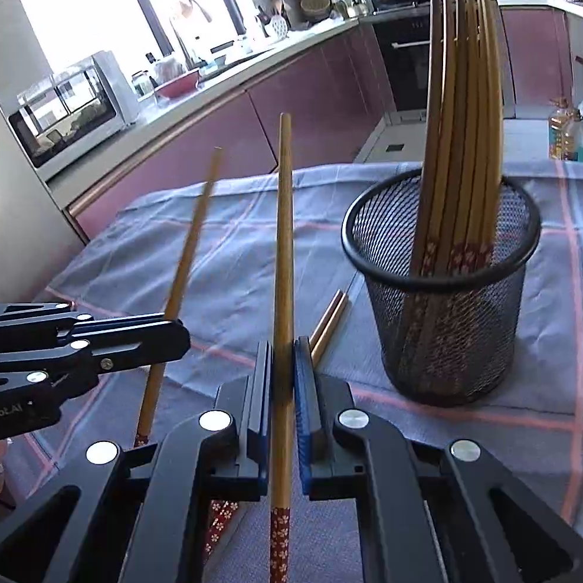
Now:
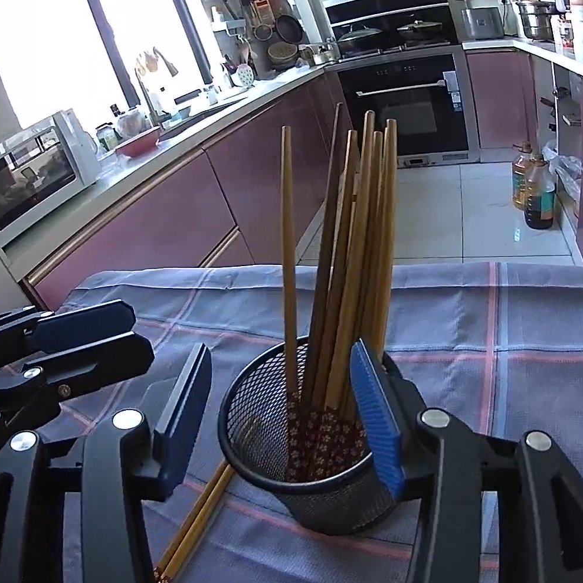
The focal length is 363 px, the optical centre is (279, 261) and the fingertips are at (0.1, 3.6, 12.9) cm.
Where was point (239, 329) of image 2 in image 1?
[312, 219]
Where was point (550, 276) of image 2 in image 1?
out of view
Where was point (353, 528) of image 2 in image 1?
[469, 394]
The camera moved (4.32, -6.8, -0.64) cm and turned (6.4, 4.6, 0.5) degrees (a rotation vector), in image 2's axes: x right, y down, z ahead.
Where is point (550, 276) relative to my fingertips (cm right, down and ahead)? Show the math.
Match in image 1: out of view, so can't triangulate
Depth ≈ 25.0 cm
Right of the camera ≈ 23.6 cm
Down from the camera ≈ 1.3 cm
Offset = (right, down, depth) - fingertips = (23.6, 1.3, 25.0) - (0.1, 3.6, 12.9) = (23.5, -2.3, 12.1) cm
Is that point where the fingertips would close? no
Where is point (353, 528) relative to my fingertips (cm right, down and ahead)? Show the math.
Match in image 1: (469, 394)
Lens distortion: too large to triangulate
Depth ≈ 16.2 cm
Right of the camera ≈ 4.2 cm
Down from the camera ≈ 15.1 cm
Offset = (right, down, depth) - fingertips = (4.2, 15.1, 16.2) - (0.1, 3.6, 12.9) = (4.1, 11.5, 3.3) cm
Is that point where the fingertips would close? no
